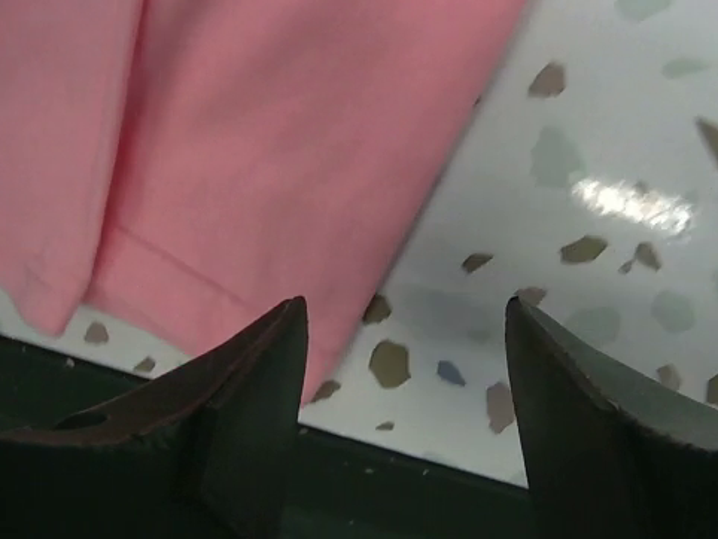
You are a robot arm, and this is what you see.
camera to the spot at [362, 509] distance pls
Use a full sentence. The range from the camera to the spot at [362, 509] is 22.5 centimetres.
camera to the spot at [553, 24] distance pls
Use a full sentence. The range from the camera to the spot at [553, 24] is 14.9 centimetres.
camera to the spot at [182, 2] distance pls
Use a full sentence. The range from the camera to the spot at [182, 2] is 16.7 centimetres.
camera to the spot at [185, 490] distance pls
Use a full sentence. The range from the camera to the spot at [185, 490] is 7.4 centimetres.
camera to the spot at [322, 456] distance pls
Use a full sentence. The range from the camera to the spot at [322, 456] is 22.0 centimetres.
